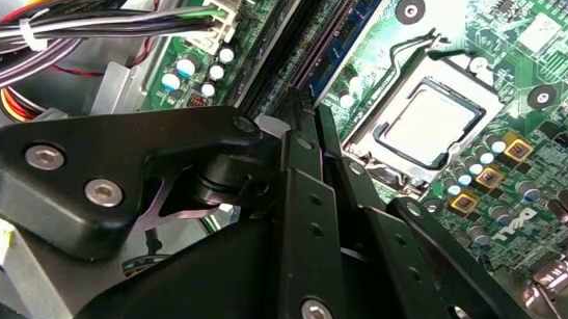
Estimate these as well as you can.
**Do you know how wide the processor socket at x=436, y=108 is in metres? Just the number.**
0.06

